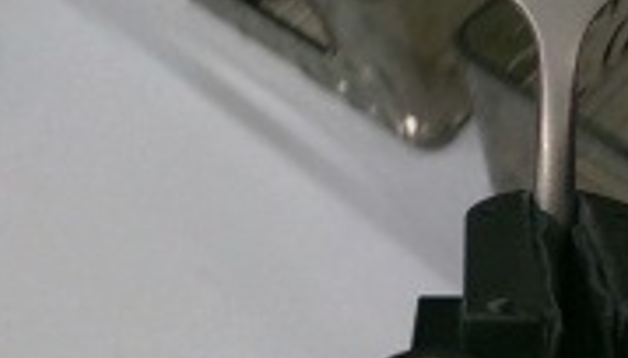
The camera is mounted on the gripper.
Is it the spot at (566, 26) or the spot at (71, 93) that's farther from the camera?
Looks like the spot at (71, 93).
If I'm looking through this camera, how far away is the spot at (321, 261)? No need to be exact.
The camera is 0.26 m from the spot at (321, 261).
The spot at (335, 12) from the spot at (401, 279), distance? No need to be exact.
Estimated: 0.09 m.
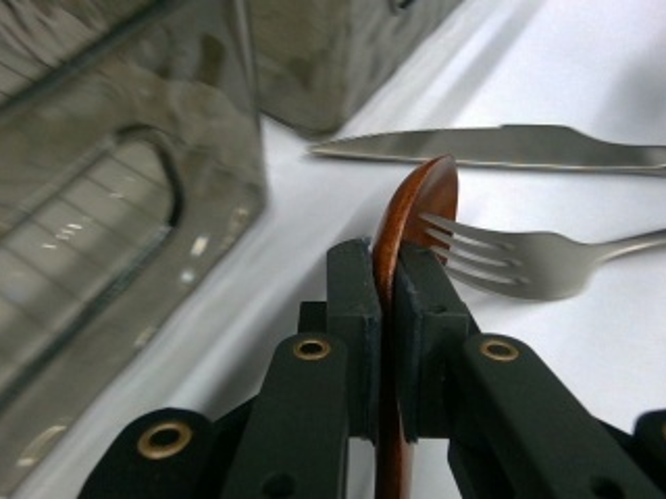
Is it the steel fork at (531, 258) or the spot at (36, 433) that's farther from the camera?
Looks like the steel fork at (531, 258).
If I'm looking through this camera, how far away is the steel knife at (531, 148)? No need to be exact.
The camera is 0.16 m from the steel knife at (531, 148).
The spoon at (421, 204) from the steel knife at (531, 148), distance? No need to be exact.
Estimated: 0.07 m.
